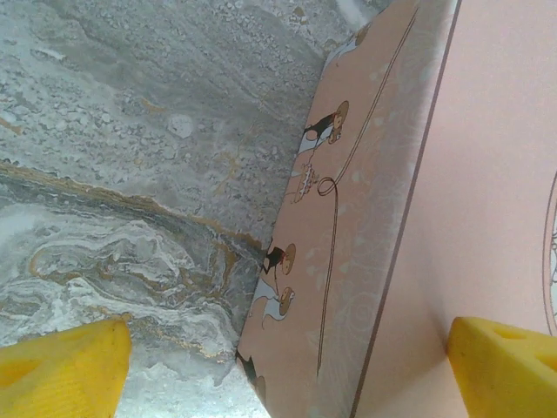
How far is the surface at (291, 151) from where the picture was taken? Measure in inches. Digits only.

6.7

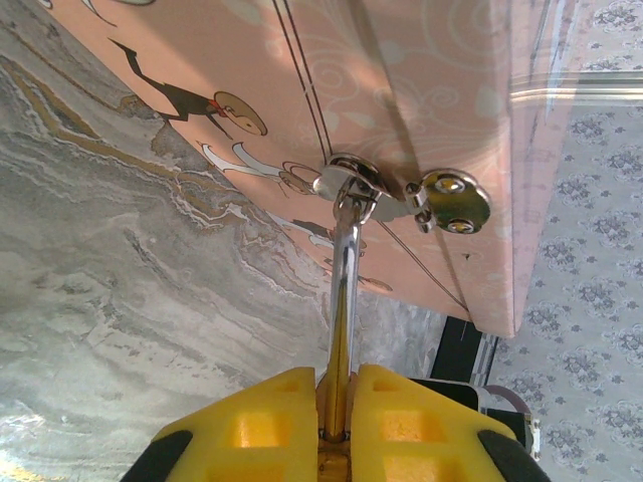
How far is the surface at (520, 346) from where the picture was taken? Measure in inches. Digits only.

25.3

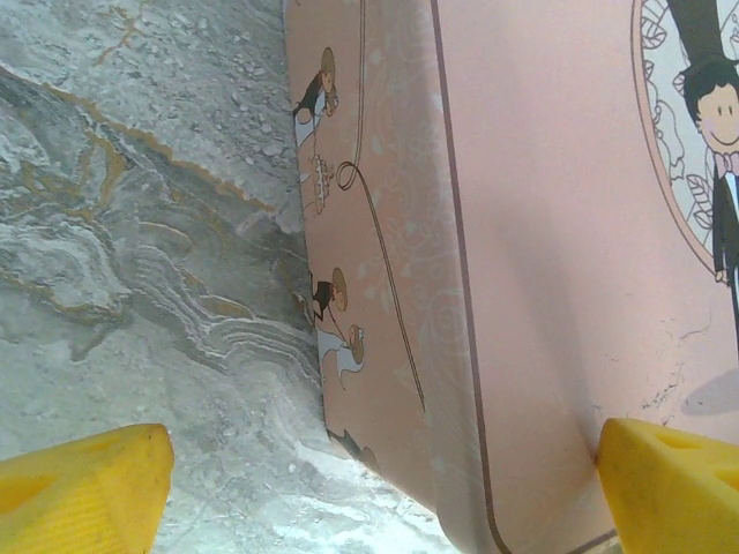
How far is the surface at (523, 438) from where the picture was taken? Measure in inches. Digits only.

3.4

